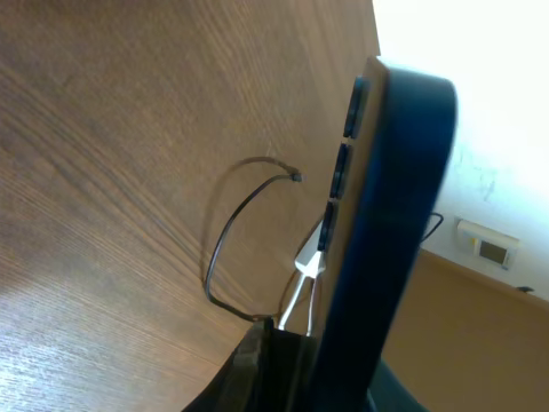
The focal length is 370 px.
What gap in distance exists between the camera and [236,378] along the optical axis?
64 millimetres

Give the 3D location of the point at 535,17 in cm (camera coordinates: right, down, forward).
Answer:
(27.8, -20.1, 36.8)

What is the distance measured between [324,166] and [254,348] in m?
0.476

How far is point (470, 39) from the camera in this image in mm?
435

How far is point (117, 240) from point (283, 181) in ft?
0.703

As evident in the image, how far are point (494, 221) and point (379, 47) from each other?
0.408 metres

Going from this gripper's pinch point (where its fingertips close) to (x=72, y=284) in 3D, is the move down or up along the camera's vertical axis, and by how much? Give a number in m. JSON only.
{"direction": "down", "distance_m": 0.030}

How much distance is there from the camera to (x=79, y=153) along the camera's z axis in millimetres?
284

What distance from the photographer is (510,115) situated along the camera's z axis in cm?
48.2

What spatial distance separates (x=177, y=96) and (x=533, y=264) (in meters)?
0.760

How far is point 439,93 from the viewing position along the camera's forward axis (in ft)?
0.125

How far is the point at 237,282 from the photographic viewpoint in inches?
19.07

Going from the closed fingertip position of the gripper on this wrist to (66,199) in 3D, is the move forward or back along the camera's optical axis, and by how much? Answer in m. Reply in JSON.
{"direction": "forward", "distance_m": 0.196}

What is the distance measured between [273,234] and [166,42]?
0.907 feet

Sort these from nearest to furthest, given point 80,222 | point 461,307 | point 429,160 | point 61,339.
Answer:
point 429,160, point 80,222, point 61,339, point 461,307

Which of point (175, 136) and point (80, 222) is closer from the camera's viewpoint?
point (80, 222)

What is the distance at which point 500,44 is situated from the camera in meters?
0.416

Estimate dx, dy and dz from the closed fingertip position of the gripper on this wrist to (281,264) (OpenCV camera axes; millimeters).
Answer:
(4, 53, 456)

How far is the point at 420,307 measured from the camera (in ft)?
2.951

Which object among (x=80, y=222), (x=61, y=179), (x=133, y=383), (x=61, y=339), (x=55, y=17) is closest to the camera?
(x=55, y=17)

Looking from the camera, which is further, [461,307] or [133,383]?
[461,307]

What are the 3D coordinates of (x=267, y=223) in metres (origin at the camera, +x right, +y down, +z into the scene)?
(-0.009, 0.023, 0.485)

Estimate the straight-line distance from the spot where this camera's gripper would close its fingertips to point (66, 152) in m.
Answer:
0.251

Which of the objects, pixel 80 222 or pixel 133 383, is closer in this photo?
pixel 80 222

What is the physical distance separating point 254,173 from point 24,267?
23.2 cm

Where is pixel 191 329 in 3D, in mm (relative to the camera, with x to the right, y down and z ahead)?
(-97, 146, 451)

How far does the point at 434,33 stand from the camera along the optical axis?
462 mm
